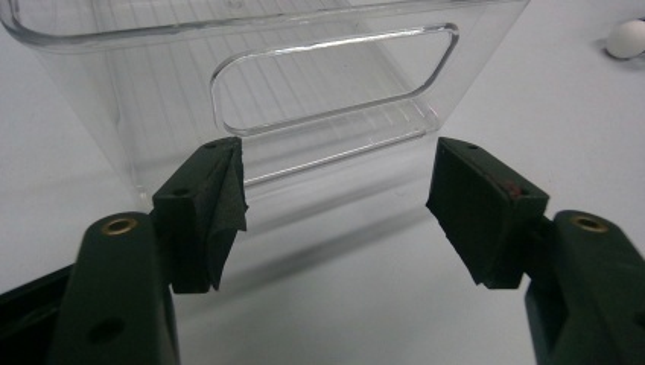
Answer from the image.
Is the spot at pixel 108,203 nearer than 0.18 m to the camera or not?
yes

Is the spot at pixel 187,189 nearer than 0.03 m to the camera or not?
no

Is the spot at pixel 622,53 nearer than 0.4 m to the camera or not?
yes

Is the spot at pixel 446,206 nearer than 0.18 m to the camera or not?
yes

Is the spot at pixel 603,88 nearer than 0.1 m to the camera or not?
no

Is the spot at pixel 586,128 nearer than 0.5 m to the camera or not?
yes

